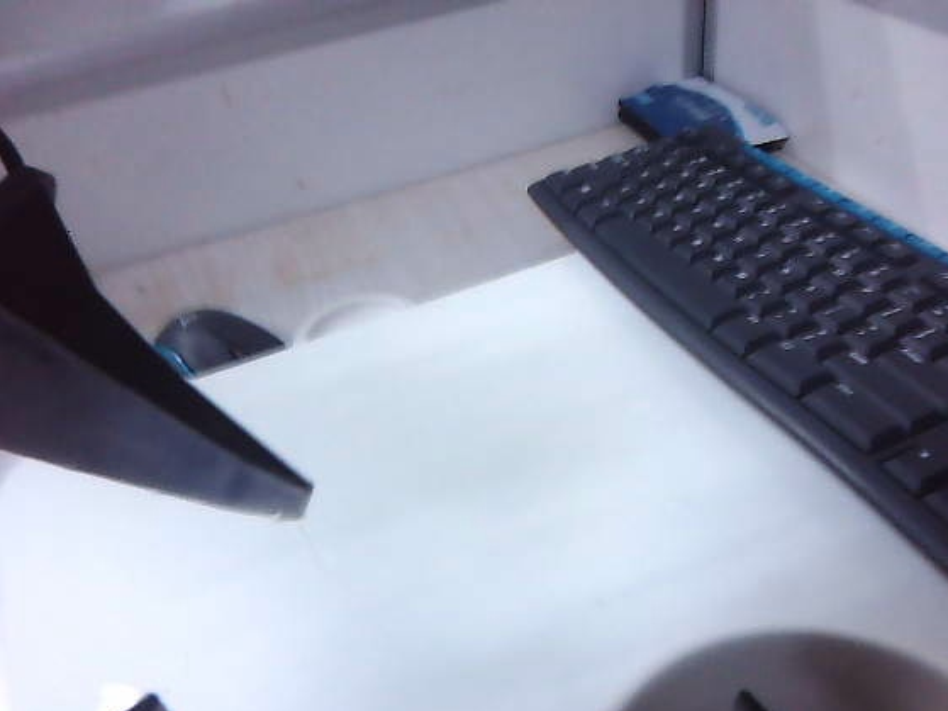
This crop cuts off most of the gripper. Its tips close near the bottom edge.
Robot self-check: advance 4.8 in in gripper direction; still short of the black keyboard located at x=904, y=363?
yes
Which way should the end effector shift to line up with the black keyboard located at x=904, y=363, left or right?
right
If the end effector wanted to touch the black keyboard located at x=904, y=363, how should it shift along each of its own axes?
right: 6.5 in, then down: 2.9 in, then forward: 9.0 in
